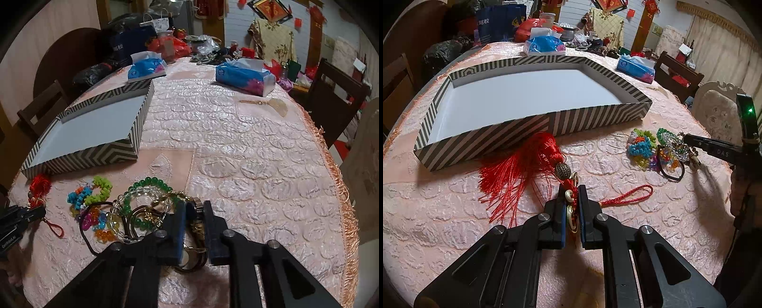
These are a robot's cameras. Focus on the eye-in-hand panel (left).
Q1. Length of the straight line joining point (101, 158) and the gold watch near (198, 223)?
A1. 6 in

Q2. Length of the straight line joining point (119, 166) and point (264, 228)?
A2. 7 in

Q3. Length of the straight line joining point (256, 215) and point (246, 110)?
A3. 8 in

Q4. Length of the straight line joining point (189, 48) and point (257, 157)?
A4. 29 in

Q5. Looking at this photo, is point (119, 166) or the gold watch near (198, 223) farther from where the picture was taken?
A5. Point (119, 166)

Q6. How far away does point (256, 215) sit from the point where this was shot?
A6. 5 in

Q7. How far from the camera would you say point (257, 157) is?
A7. 7 in

